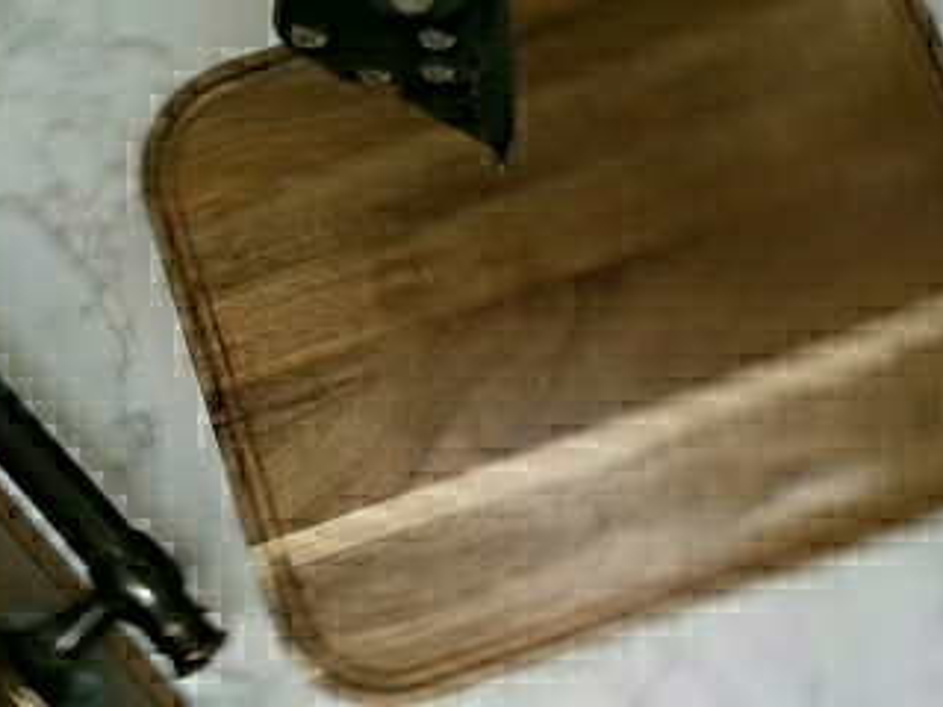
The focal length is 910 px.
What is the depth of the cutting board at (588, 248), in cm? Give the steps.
Real size ≈ 27.5 cm
Endpoints: (519, 51), (710, 592)
Size in pixels = sqrt((710 - 519)^2 + (592 - 51)^2) = 574 px
Depth = focal length * real size / size in pixels = 910 * 27.5 / 574 = 43.6 cm
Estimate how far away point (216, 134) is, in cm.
43.8
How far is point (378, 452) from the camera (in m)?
0.420
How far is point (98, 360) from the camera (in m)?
0.436
